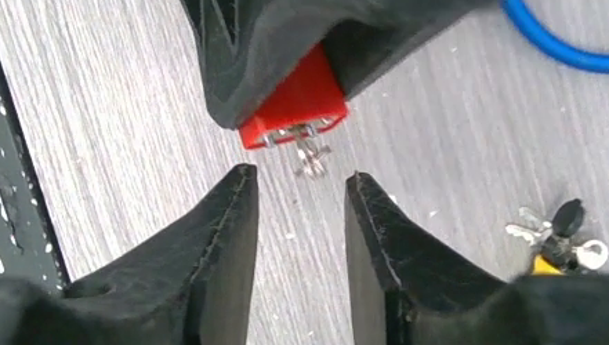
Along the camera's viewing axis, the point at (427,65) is 349 mm out.
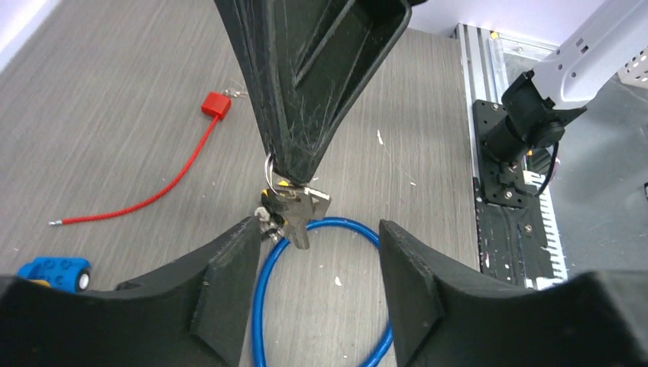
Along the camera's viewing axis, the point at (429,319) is 77 mm out.
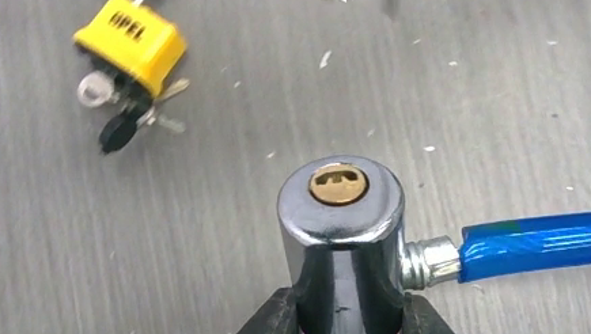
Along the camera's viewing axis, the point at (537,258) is 125 mm out.
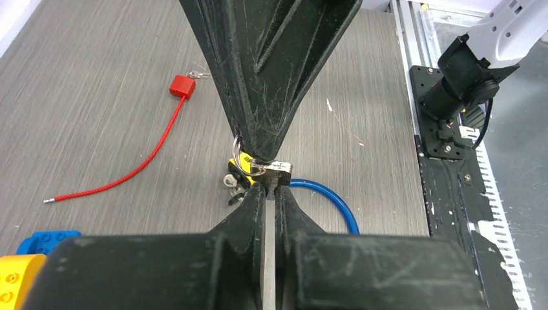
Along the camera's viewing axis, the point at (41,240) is 326 mm out.
